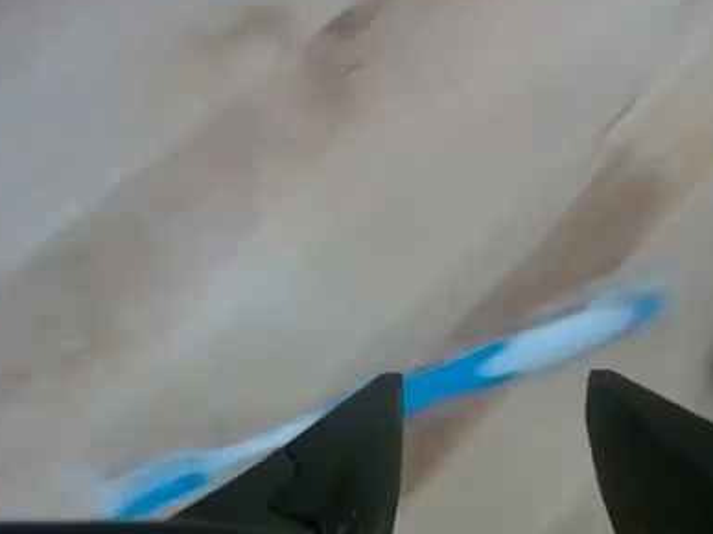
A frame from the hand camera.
What's the depth of pixel <463, 441> in this frame? No need to be exact. -> Somewhere near 19 cm.
which is deeper pixel <126, 383> or pixel <688, 431> -> Pixel <126, 383> lies farther out.
Is pixel <163, 507> in excess of 10 cm from the lens? Reply YES or NO. -> YES
How far does the camera sit from pixel <8, 122>? No need to be exact. -> The depth is 19 cm.
